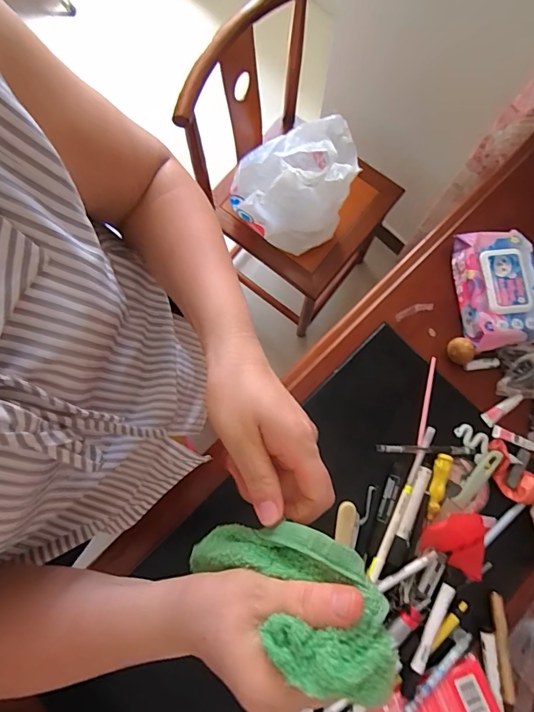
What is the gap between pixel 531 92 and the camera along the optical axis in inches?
28.02

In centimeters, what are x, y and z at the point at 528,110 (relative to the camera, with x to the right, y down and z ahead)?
(45.4, -42.5, 73.5)

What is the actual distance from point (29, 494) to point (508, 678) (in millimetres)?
606

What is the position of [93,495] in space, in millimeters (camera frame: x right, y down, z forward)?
(-163, 130, 398)

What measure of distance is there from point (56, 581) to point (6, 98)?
12.59 inches

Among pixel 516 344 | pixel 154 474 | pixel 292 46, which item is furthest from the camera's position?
pixel 292 46

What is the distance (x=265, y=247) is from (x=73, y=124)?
783 millimetres

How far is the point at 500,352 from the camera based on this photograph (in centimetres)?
61.8

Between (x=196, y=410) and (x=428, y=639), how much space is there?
406mm

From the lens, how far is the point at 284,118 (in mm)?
1113

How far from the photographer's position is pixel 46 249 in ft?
0.768

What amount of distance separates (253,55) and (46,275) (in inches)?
32.17

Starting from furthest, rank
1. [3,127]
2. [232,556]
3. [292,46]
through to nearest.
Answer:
[292,46] → [232,556] → [3,127]

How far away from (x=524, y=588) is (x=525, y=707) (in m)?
0.138

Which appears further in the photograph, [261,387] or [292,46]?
[292,46]

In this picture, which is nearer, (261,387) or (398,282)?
(261,387)

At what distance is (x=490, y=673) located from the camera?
1.748 feet

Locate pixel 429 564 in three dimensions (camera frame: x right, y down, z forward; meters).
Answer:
(0.213, 0.273, 0.556)

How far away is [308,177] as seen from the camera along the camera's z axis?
882 millimetres

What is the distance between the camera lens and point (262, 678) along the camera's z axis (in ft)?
0.701

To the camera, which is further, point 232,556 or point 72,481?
point 72,481

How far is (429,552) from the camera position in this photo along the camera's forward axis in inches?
21.87

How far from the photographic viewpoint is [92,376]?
28.0 centimetres
